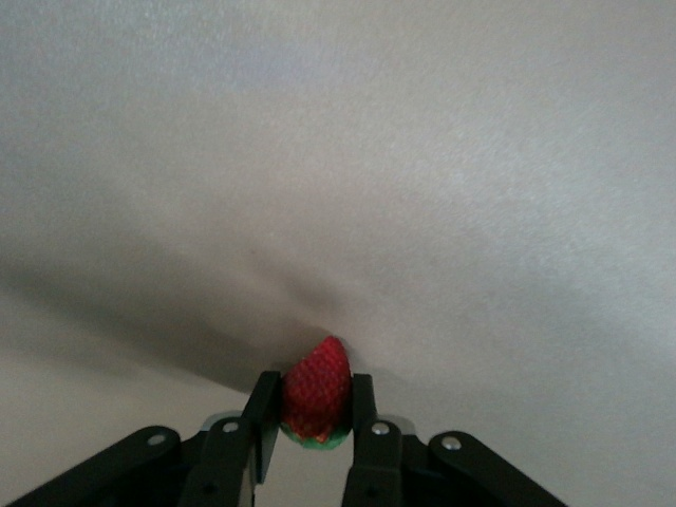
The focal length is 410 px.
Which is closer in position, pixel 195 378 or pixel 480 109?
pixel 480 109

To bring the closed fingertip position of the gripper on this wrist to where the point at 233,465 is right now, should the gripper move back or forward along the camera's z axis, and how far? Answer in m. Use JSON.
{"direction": "back", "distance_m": 0.069}

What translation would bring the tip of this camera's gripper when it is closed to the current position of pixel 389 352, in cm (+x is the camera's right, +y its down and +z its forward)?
(3.0, -2.4, 0.0)

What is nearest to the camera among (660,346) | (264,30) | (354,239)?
(264,30)

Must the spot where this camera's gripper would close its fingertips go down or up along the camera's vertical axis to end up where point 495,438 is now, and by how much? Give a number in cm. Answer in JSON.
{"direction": "down", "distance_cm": 1.9}

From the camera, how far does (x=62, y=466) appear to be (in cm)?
16.9

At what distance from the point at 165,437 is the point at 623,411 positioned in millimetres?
192

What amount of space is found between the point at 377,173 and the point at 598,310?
0.356 feet

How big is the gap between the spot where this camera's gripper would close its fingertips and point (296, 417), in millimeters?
21

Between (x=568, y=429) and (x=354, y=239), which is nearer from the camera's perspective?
(x=354, y=239)

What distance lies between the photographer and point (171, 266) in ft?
0.480

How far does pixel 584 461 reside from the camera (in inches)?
7.54

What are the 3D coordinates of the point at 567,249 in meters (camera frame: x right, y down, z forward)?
(0.087, -0.003, 0.157)

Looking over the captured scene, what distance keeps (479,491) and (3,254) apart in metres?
0.165

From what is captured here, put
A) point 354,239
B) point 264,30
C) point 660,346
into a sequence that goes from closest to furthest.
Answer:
1. point 264,30
2. point 354,239
3. point 660,346

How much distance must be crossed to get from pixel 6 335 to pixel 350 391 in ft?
0.421

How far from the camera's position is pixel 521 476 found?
0.318 feet

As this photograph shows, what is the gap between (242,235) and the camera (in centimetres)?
14.5

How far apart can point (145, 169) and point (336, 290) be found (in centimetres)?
7.8

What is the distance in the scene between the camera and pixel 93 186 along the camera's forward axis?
13.6 cm

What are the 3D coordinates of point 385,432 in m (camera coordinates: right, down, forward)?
(0.012, 0.050, 0.116)

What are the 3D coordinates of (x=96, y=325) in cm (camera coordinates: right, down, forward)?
(-9.1, 2.5, 15.1)

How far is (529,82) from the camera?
0.447 ft

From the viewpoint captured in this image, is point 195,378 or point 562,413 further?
point 562,413

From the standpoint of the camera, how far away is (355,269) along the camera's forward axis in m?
0.152

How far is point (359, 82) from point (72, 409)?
0.165 m

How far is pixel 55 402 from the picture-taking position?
160 mm
